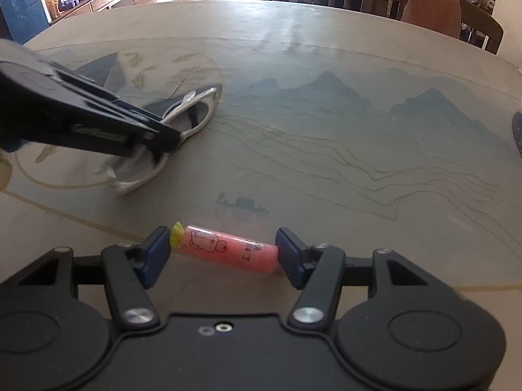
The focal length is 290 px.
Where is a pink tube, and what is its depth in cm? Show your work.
Location: (210, 244)
Edge pixels: (225, 264), (232, 235)
Span in the image = sqrt((232 - 225)^2 + (264 - 235)^2) = 30 px
Physical span: about 1.5 cm
Distance = focal length * physical span / span in the image = 290 * 1.5 / 30 = 14.5 cm
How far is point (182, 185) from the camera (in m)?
0.203
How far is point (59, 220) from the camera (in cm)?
18.9
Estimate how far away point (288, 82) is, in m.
0.278
